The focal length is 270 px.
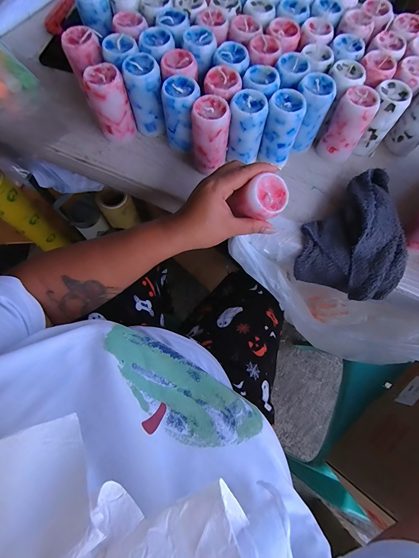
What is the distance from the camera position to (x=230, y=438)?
0.22 m

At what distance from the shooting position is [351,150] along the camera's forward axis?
429mm

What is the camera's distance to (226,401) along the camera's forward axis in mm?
247

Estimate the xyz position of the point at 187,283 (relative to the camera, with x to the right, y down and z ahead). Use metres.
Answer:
(-0.089, 0.019, 1.121)

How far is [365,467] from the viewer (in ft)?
1.56

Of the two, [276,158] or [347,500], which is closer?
[276,158]

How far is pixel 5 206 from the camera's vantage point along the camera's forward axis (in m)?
0.79

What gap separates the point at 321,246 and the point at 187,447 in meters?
0.30

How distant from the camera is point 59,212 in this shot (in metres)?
0.87

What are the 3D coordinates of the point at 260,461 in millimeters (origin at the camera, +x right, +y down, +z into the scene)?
(40, 144, 216)

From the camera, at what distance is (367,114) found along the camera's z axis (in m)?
0.37

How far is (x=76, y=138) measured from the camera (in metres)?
0.43

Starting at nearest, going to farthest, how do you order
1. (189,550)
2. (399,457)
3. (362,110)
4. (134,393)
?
1. (189,550)
2. (134,393)
3. (362,110)
4. (399,457)

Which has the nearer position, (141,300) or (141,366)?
(141,366)

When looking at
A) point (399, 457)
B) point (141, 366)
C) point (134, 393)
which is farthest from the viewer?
point (399, 457)

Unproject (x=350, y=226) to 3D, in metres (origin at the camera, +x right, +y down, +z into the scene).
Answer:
(0.188, -0.070, 0.367)

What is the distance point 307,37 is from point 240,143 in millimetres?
204

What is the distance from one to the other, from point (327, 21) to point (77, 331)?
0.56m

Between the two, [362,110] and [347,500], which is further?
[347,500]

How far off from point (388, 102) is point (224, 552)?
50.0cm

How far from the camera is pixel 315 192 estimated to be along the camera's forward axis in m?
0.43

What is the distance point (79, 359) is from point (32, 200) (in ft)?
4.13

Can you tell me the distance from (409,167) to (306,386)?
2.730 feet
